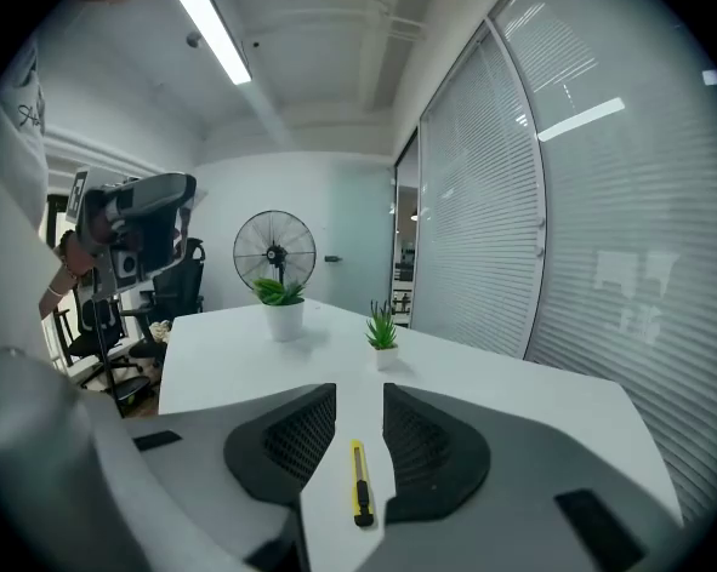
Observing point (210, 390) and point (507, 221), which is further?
point (507, 221)

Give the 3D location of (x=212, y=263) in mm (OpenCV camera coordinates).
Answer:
(-2118, -344, 2271)

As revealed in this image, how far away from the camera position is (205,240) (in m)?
2.214

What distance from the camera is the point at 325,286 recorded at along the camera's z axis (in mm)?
2413

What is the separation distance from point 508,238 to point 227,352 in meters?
0.987

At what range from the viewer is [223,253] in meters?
2.262

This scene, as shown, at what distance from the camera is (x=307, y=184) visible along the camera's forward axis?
2.204 meters

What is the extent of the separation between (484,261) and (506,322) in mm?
297

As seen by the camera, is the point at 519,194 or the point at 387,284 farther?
the point at 387,284

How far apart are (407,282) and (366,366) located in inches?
101.06

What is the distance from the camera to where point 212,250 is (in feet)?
7.363

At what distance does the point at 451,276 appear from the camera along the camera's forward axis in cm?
101.6

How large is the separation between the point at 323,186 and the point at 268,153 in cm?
98.9

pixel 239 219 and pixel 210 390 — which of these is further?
pixel 239 219

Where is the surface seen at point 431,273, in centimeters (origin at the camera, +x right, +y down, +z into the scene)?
(52.9, -9.5, 127.5)

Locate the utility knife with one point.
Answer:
(359, 481)

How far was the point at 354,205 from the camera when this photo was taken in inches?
89.64

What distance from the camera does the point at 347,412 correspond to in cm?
22.5
